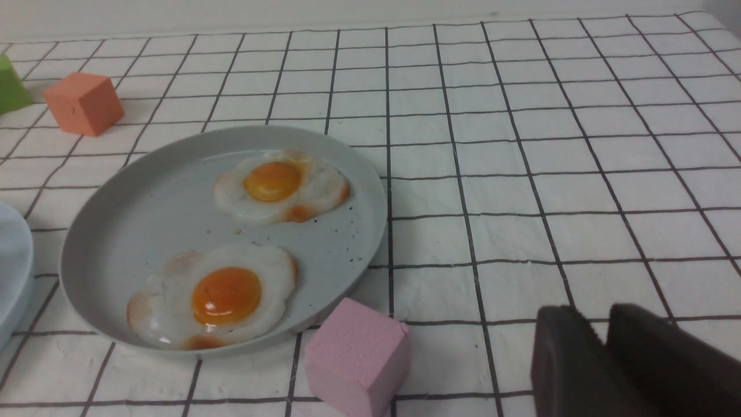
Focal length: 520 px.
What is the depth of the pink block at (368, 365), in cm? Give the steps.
True size ≈ 4.6 cm
Edge pixels: (314, 336), (401, 383)
Size in pixels = √((401 − 314)² + (383 − 336)²) = 99 px
Depth = focal length × true size / size in pixels = 520 × 4.6 / 99 = 24.2 cm
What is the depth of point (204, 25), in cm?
55.0
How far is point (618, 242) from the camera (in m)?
0.306
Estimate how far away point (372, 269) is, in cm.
30.3
